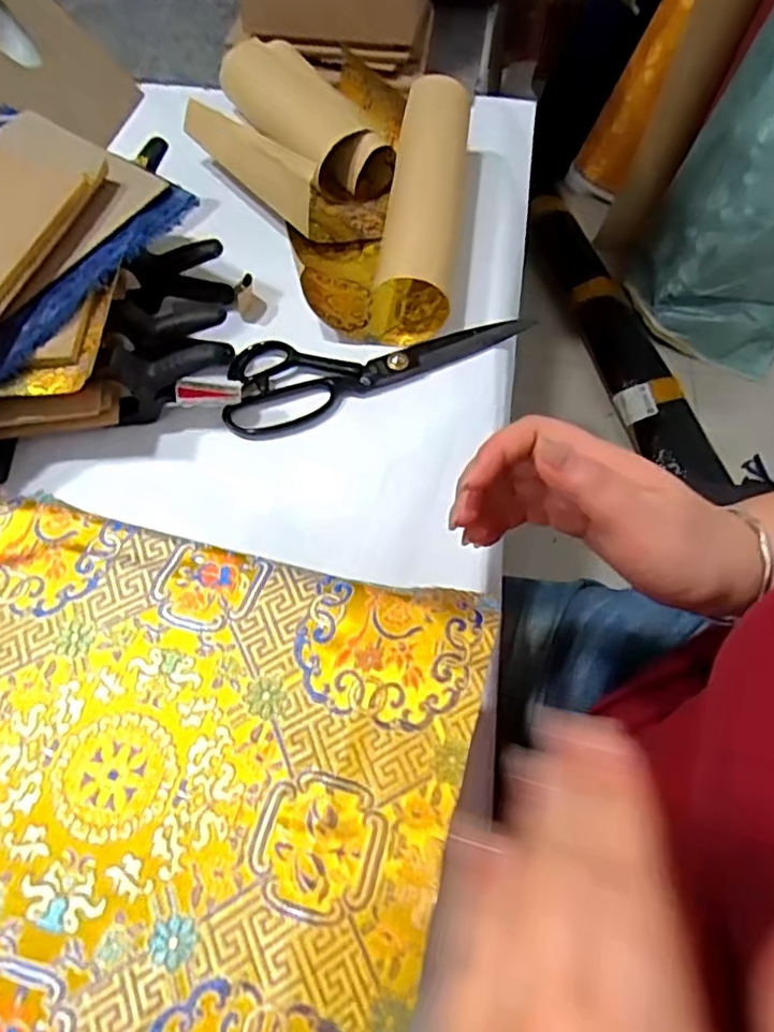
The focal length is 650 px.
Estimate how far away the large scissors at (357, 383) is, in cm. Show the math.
Opposite edges: (234, 359), (519, 334)
Real size across the view ≈ 22.1 cm
Size in the image = √((519 − 234)² + (359 − 334)²) = 286 px
Depth = focal length × real size ÷ size in the image = 650 × 22.1 ÷ 286 = 50.2 cm
